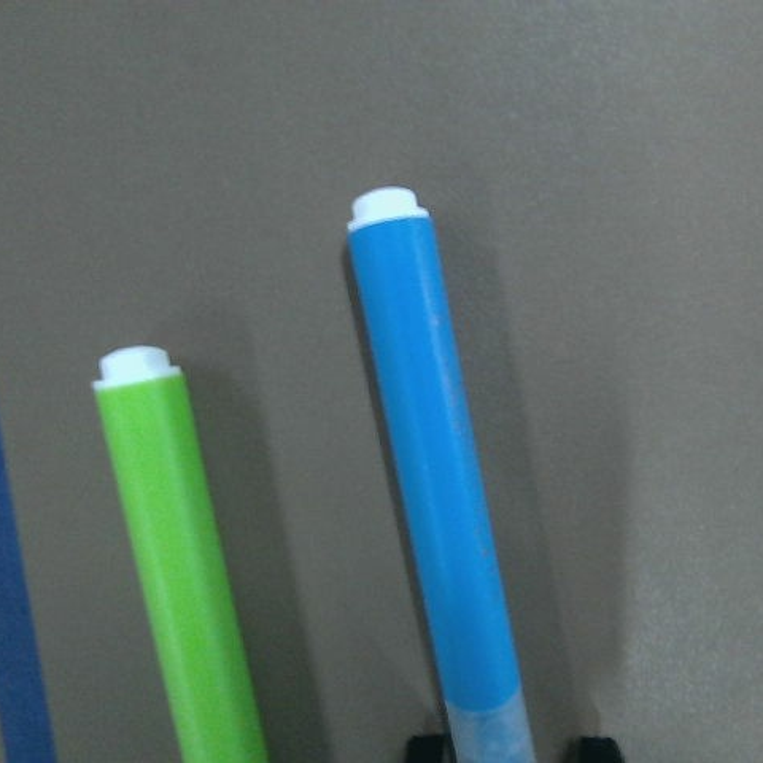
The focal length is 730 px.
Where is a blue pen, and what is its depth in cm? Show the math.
Position in the image: (393, 245)
Opposite edges: (399, 486), (478, 470)
Size in pixels = sqrt((478 - 399)**2 + (486 - 470)**2) = 81 px
Physical size ~ 1.5 cm
Depth = focal length * physical size / size in pixels = 730 * 1.5 / 81 = 13.5 cm
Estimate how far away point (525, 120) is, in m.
0.144
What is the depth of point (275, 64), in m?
0.141
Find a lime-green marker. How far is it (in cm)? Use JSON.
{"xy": [142, 398], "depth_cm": 13.0}
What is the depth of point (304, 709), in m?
0.150
